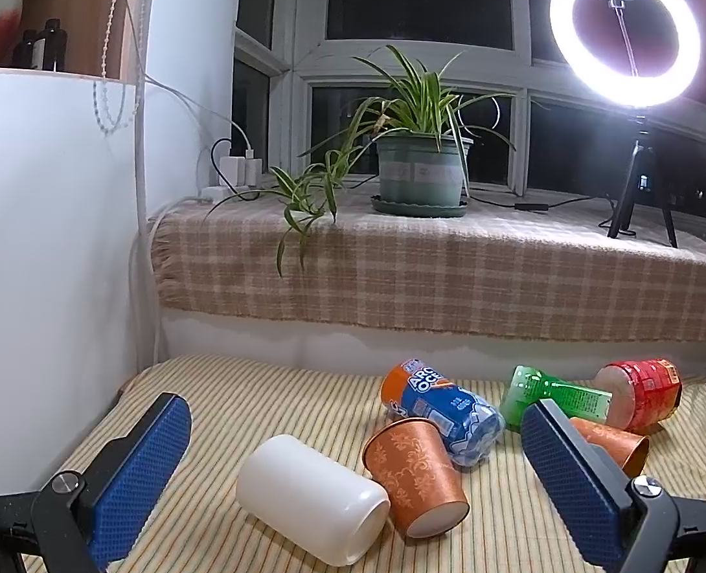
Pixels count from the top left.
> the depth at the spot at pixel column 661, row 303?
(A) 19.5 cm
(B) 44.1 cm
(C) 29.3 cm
(B)
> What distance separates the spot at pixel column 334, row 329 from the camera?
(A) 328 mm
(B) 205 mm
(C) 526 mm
(C)
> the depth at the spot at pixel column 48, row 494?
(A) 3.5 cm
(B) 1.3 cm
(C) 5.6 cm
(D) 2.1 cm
(C)
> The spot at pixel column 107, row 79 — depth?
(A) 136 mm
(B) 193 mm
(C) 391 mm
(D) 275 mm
(C)
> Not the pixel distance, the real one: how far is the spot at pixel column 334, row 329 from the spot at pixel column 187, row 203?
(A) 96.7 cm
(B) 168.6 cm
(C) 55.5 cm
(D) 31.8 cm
(D)
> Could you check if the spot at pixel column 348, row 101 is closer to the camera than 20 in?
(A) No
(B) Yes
(A)
